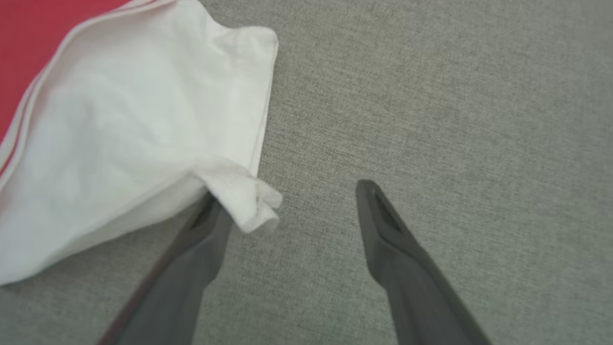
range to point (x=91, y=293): 0.120 meters
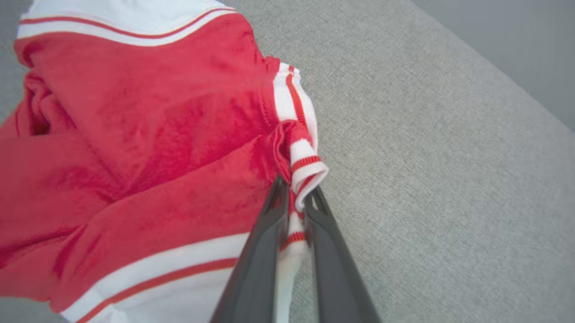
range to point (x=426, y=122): 0.169 meters
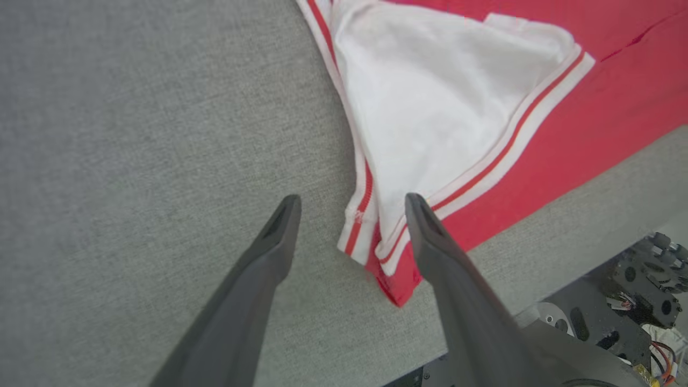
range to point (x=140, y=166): 0.111 meters
